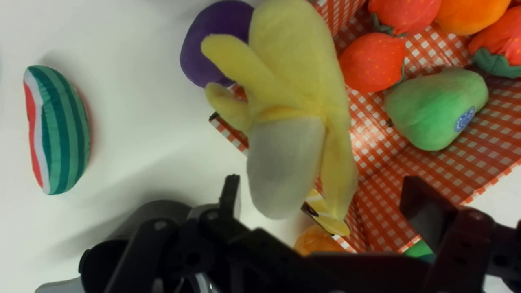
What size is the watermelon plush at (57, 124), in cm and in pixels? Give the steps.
Actual size: about 12.5 cm
Endpoints: (52, 68), (64, 191)
Size in the image = sqrt((64 - 52)^2 + (191 - 68)^2) = 124 px
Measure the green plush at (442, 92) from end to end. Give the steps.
Actual size: about 7.4 cm
Endpoints: (404, 135), (464, 69)
Size in the image = sqrt((464 - 404)^2 + (135 - 69)^2) = 89 px
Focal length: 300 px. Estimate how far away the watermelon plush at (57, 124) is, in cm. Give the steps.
Depth = focal length * actual size / size in the image = 300 * 12.5 / 124 = 30.2 cm
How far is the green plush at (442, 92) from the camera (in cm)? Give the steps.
Depth = focal length * actual size / size in the image = 300 * 7.4 / 89 = 24.9 cm
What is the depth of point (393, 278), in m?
0.086
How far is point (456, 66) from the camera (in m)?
0.283
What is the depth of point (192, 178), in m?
0.336
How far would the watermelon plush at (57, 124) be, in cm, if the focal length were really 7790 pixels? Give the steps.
Depth = focal length * actual size / size in the image = 7790 * 12.5 / 124 = 785.3 cm
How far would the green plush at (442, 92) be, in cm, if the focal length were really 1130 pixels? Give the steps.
Depth = focal length * actual size / size in the image = 1130 * 7.4 / 89 = 94.0 cm
